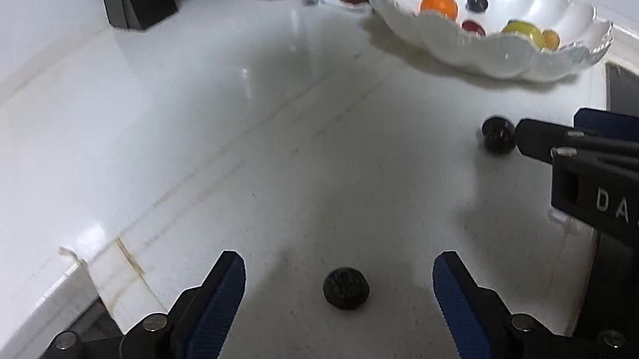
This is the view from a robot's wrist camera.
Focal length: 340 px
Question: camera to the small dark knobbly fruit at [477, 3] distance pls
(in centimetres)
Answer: 38.1 centimetres

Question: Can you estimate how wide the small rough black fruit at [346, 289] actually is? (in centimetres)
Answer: 2.3 centimetres

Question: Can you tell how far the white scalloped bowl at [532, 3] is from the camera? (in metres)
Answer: 0.367 metres

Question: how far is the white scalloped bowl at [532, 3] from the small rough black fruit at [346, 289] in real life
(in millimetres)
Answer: 444 millimetres

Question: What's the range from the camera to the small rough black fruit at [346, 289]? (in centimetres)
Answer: 15.5 centimetres

